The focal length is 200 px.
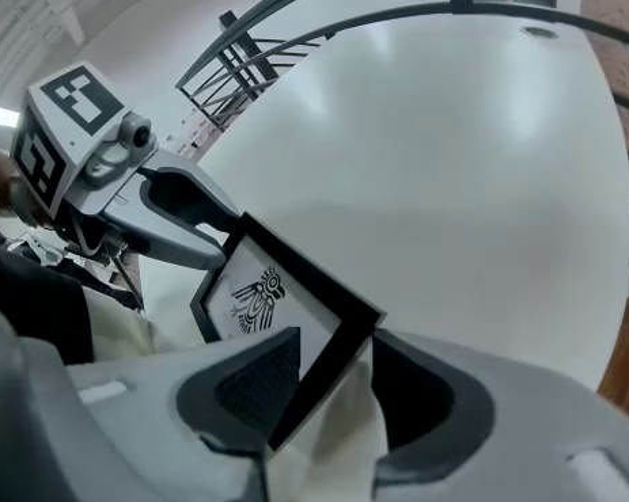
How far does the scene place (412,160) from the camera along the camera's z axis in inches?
5.68

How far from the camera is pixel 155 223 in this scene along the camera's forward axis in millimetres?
139

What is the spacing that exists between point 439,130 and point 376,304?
155 mm

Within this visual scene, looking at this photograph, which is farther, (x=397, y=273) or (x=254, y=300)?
(x=254, y=300)

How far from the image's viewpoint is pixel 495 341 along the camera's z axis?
0.081 meters

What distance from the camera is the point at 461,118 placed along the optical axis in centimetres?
13.2

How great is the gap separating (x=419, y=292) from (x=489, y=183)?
0.091 metres

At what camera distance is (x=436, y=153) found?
0.135 m

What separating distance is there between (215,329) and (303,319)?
83 mm

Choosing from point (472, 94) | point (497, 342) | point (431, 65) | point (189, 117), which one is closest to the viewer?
point (497, 342)

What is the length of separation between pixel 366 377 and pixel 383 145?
0.183 meters

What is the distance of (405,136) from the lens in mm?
156

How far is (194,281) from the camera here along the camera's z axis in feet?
0.757

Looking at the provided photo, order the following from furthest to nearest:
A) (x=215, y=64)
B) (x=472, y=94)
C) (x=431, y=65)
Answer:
(x=215, y=64), (x=431, y=65), (x=472, y=94)

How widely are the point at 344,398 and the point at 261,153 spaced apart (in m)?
0.289

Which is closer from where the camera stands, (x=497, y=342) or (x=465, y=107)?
(x=497, y=342)

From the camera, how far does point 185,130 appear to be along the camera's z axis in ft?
9.131

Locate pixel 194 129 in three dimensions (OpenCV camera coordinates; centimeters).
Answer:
(-206.2, -197.2, 285.8)

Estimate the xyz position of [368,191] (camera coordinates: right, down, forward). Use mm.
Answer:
(43, -47, 155)

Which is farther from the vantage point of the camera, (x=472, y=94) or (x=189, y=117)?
(x=189, y=117)

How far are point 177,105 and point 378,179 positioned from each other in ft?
12.999

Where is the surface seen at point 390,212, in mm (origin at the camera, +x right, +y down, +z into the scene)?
(55, -27, 139)

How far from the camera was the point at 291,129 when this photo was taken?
25.5 centimetres
